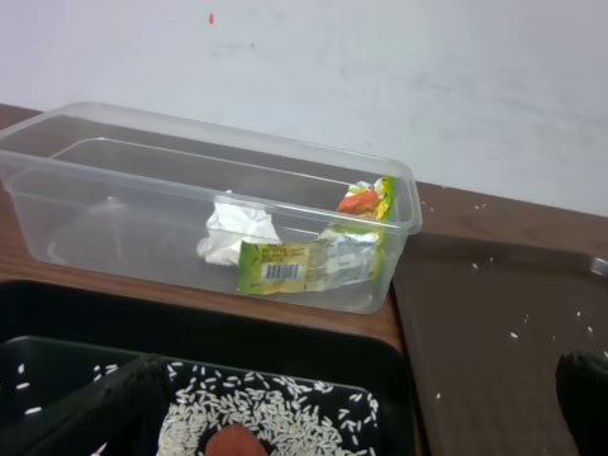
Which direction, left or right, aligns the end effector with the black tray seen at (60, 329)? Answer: Aligning the TCP with the black tray seen at (60, 329) requires a shift to the left.
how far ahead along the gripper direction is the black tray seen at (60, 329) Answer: Depth-wise, along the approach, the black tray seen at (60, 329) lies in front of the fingers by 14.2 cm.
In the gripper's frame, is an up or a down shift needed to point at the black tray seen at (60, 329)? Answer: For pointing at the black tray seen at (60, 329), the required vertical shift in the gripper's frame is down.
